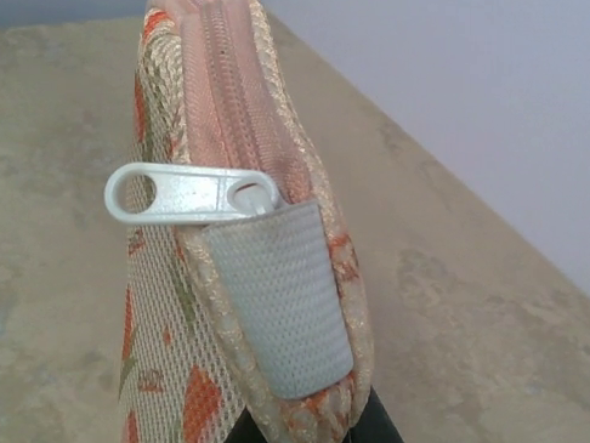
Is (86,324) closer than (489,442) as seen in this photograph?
Yes

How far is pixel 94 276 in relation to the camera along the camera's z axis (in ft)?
1.20

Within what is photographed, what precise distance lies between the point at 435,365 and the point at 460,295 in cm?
9.7

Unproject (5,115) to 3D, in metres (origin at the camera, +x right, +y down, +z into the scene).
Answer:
(-0.262, -0.096, 0.436)

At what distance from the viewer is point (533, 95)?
514 mm

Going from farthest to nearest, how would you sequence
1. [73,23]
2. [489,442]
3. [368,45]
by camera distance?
1. [368,45]
2. [73,23]
3. [489,442]

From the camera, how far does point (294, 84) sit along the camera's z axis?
630 millimetres

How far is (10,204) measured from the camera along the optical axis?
0.38 meters

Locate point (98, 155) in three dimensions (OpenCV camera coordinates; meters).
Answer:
(-0.180, -0.060, 0.443)

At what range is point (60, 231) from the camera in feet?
1.25

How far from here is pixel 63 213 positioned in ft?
1.28

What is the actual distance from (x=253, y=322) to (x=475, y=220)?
1.832ft

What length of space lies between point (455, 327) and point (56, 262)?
35.4 cm

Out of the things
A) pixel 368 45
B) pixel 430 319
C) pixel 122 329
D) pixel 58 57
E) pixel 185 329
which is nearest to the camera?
pixel 185 329

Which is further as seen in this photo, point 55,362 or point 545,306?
point 545,306

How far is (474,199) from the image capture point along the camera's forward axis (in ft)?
1.97

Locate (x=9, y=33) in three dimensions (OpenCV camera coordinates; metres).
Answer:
(-0.303, -0.200, 0.511)

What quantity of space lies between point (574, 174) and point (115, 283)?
48.0 centimetres

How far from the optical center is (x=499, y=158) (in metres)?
0.57

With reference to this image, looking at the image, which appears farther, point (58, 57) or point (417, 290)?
point (58, 57)

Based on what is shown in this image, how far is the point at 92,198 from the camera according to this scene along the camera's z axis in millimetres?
410

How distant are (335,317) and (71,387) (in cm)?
30.4

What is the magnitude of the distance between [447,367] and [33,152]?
1.350ft
